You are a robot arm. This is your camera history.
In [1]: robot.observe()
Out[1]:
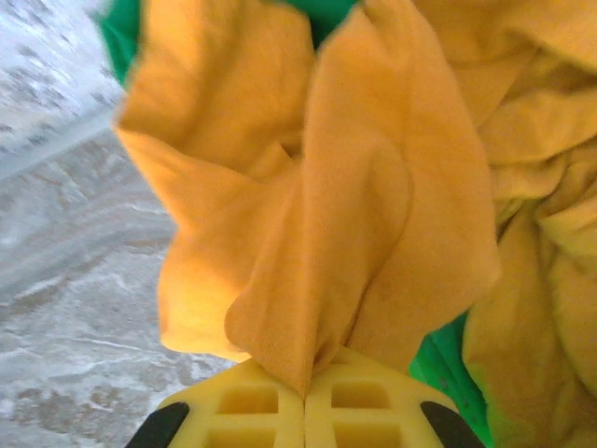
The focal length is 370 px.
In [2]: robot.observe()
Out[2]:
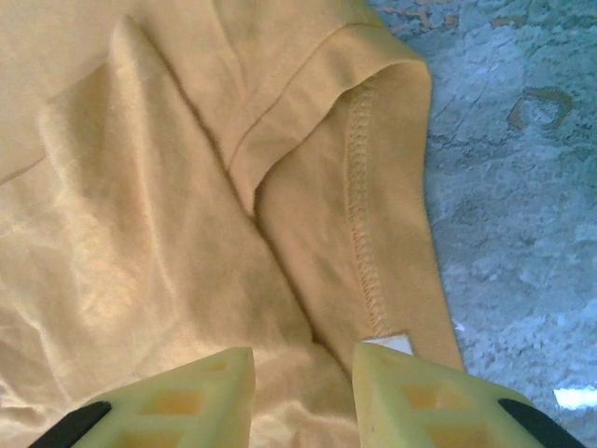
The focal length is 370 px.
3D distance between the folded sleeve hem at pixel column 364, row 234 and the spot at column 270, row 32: 0.072 meters.
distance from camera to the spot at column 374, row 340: 0.126 meters.
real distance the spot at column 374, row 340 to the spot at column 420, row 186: 0.055 meters.
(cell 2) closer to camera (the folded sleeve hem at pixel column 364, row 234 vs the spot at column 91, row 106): The folded sleeve hem at pixel column 364, row 234.
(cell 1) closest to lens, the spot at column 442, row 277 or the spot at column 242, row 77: The spot at column 442, row 277.
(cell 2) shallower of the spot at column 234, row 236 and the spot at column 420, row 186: The spot at column 420, row 186.
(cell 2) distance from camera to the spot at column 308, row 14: 0.112 meters.
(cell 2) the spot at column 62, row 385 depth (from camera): 0.185 meters.
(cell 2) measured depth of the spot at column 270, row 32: 0.117 meters.
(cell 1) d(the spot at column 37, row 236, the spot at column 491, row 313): 0.345 meters.
